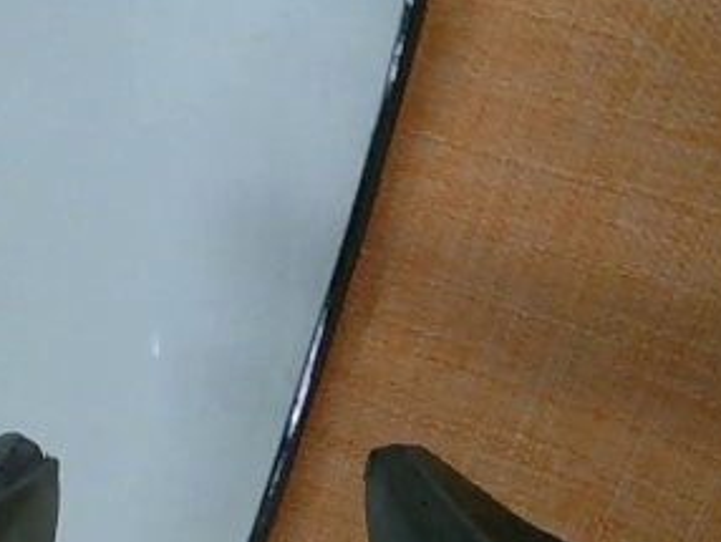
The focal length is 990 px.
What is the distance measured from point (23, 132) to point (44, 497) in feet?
0.329

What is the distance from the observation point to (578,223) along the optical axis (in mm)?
198

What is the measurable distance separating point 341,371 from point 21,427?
77 mm

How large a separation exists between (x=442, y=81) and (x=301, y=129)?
29 mm

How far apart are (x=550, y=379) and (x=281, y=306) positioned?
56 millimetres

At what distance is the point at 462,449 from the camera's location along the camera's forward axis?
0.686ft

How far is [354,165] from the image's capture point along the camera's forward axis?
20.1cm

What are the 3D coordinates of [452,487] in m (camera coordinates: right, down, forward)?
(0.011, 0.026, 0.118)

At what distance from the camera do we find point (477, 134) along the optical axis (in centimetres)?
19.7

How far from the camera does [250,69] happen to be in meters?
0.201

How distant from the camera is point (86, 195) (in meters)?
0.210

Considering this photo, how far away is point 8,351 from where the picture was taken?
21.8 cm

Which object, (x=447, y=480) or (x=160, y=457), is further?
(x=160, y=457)

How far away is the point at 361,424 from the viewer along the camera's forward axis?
8.30 inches

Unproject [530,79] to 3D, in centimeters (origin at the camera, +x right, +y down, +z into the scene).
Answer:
(3.1, -3.6, 19.4)

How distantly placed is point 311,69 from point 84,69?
1.91 inches

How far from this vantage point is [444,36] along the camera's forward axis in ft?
0.640

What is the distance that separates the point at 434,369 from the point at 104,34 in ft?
0.319

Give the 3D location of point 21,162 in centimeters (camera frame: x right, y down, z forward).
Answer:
(-7.4, -2.4, 21.0)

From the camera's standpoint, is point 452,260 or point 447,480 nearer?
point 447,480
